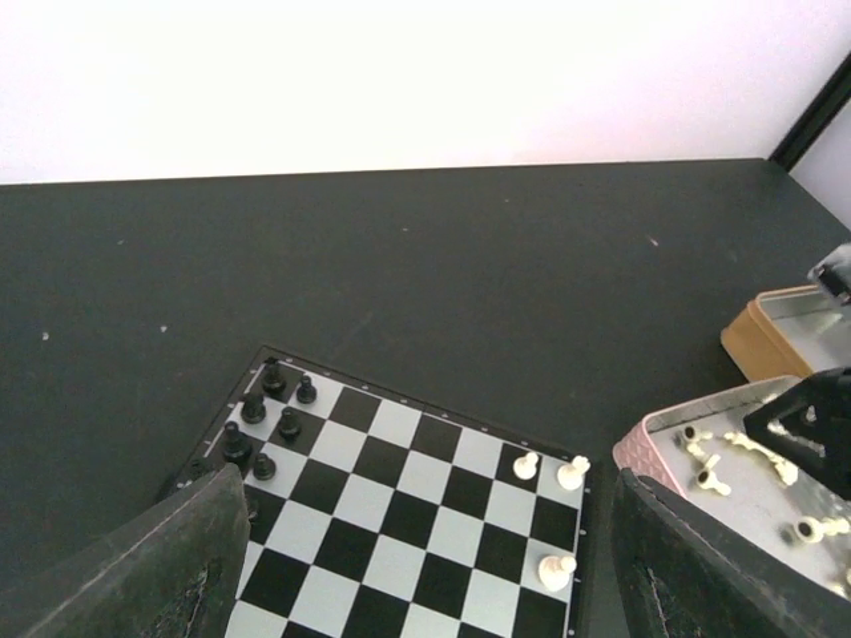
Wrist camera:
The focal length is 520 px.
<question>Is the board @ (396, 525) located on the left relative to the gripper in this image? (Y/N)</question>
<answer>Y</answer>
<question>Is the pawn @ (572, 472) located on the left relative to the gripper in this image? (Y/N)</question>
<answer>N</answer>
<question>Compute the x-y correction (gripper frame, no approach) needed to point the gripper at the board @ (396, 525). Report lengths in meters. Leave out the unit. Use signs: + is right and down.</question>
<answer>[-0.023, 0.195]</answer>
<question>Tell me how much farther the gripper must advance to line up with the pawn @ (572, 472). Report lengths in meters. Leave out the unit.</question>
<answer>0.219</answer>
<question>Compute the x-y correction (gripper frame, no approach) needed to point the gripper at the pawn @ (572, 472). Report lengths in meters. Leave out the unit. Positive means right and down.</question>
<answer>[0.100, 0.187]</answer>
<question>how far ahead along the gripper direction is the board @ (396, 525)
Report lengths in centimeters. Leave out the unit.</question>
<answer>17.7</answer>
